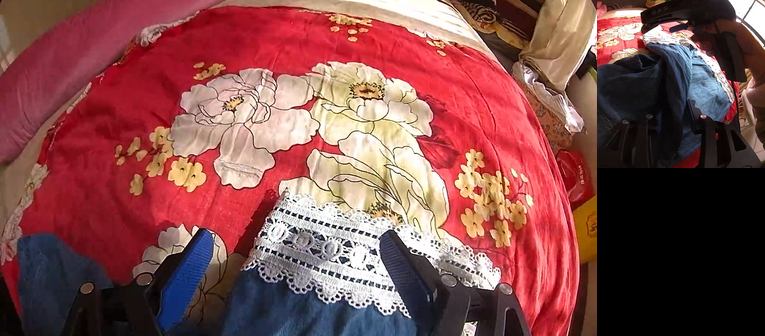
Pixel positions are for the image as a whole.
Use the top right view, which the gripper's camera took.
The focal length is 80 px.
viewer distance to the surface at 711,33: 3.6 inches
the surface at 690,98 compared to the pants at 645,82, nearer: the pants at 645,82
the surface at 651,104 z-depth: 3.6 inches
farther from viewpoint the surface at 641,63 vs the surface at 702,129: the surface at 641,63
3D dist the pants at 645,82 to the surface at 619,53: 5.0 inches
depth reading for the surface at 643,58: 4.0 inches
